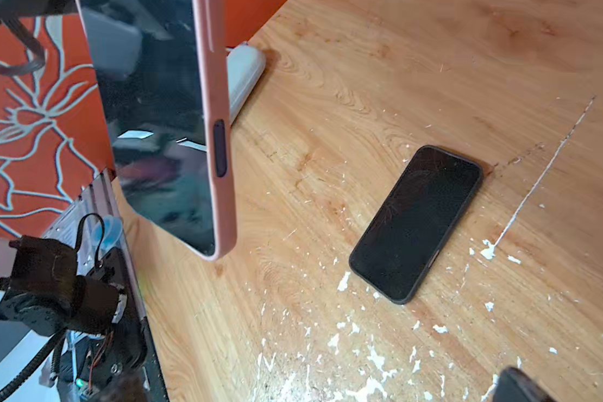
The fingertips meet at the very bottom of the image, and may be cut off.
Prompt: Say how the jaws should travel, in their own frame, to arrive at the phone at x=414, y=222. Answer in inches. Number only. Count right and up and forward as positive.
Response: 3.5, -4.2, 9.7

